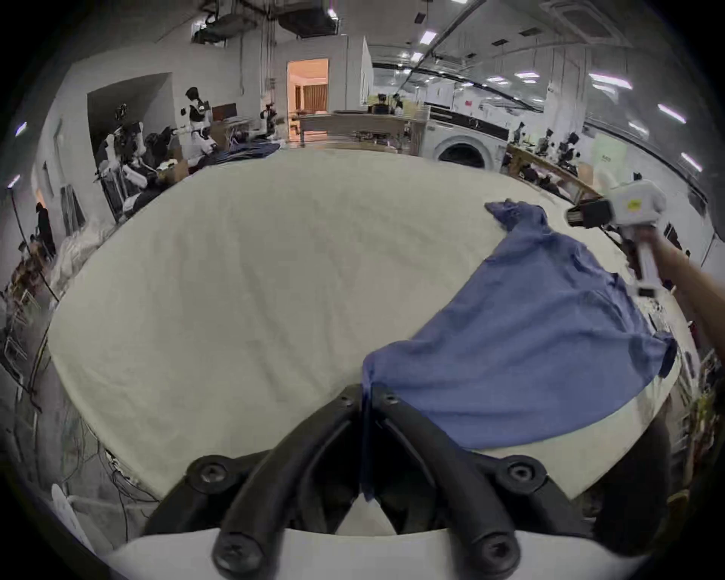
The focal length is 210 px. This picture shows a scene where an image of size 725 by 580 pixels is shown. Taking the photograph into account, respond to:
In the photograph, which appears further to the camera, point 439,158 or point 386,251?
point 439,158

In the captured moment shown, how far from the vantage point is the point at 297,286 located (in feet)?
0.743

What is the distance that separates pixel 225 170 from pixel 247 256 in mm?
599

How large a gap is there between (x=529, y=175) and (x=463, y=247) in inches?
219.00

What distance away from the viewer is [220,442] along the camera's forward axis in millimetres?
112

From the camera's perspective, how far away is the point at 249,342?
17.5 cm

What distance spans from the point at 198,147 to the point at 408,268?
3833mm

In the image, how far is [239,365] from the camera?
0.159 meters

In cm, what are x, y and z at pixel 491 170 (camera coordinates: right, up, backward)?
(90.6, 84.7, -118.8)

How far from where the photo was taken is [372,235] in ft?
1.011

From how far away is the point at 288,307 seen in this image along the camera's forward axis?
0.679 feet

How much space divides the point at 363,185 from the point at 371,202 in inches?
3.90

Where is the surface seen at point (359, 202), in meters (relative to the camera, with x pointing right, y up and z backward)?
(-0.007, 0.167, -0.386)

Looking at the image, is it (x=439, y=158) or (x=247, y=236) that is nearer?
(x=247, y=236)

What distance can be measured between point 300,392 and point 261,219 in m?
0.291

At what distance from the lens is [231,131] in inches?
110.18

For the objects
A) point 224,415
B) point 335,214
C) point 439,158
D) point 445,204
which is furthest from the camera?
point 439,158

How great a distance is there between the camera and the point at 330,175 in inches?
19.90

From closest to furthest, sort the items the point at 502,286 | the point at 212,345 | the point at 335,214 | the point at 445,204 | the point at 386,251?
the point at 212,345
the point at 502,286
the point at 386,251
the point at 335,214
the point at 445,204

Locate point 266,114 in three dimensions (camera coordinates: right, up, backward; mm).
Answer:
(-1490, 2737, -2374)

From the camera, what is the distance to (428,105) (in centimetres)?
96.3

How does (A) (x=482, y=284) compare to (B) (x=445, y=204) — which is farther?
(B) (x=445, y=204)
